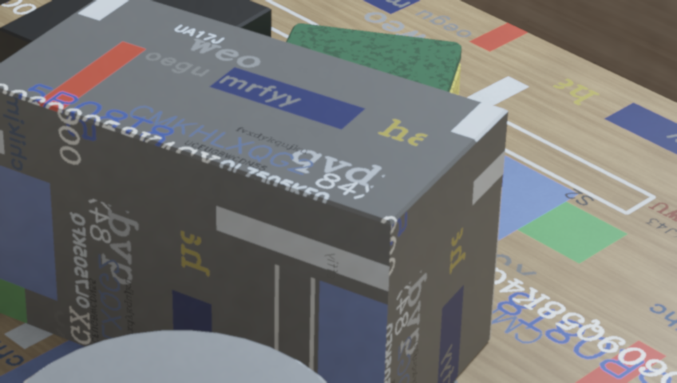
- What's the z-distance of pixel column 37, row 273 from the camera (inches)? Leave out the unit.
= 22.9
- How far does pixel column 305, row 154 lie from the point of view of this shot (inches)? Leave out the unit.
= 20.9
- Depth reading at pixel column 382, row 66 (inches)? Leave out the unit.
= 26.6
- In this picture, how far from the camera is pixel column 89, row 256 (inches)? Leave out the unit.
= 22.4
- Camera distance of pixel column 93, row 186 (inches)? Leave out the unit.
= 21.8
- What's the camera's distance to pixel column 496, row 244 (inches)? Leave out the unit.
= 22.6
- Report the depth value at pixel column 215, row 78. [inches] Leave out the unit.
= 22.1
